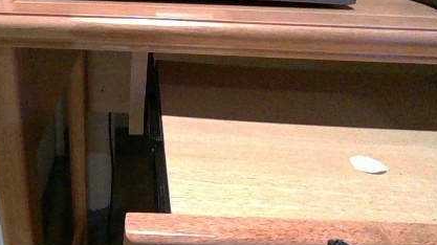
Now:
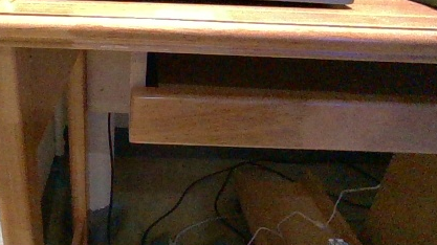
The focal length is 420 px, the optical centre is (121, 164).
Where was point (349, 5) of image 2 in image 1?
[351, 6]
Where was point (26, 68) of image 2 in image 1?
[27, 68]
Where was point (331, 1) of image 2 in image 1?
[333, 1]
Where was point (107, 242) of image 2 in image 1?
[107, 242]
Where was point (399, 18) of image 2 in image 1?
[401, 18]
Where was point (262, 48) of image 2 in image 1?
[264, 49]
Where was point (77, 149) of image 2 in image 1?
[77, 149]
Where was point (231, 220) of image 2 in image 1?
hidden
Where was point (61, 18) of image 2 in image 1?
[61, 18]
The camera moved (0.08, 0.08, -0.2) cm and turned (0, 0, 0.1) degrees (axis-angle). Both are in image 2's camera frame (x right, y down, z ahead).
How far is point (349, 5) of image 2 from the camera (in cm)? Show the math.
In image 1: (351, 6)
Lens distortion: small
Corrected for the turn = (351, 6) rotated by (0, 0, -0.1) degrees = (351, 6)
Shift in x = 351 - 349 = 2 px, too small to triangulate
Depth by eye ≈ 36.7 cm
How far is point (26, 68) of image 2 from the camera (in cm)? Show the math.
In image 1: (27, 68)
Lens distortion: small
Corrected for the turn = (27, 68) rotated by (0, 0, -0.1) degrees = (27, 68)
Shift in x = 27 - 26 = 1 px, too small to triangulate
Depth by eye ≈ 37.3 cm
